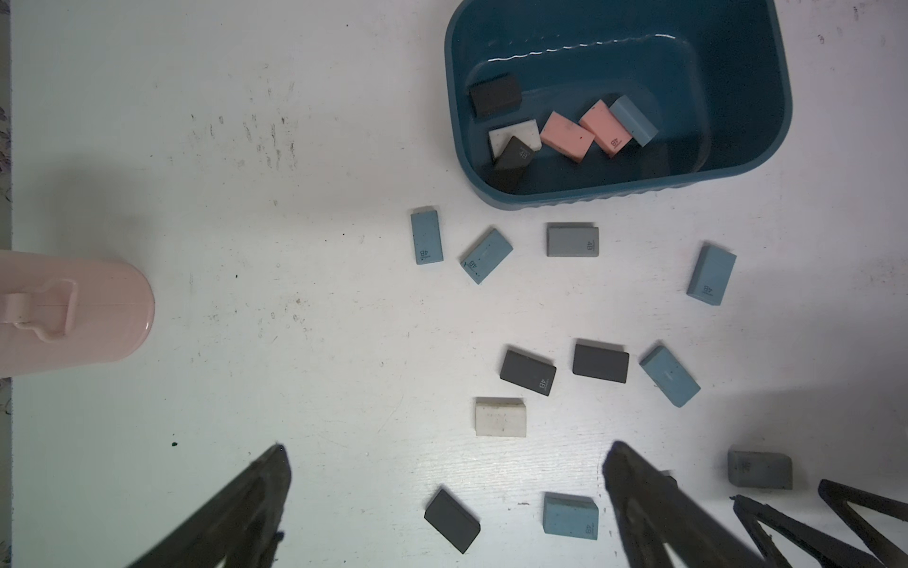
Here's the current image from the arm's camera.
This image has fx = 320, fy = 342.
Query: Which direction, left or right, would you tug the pink pen cup at (74, 315) to get it farther from the middle of the image?
Result: left
Query: Which direction of camera yaw, right or left, would bring the pink pen cup at (74, 315) closer to the middle of the image?
Result: left
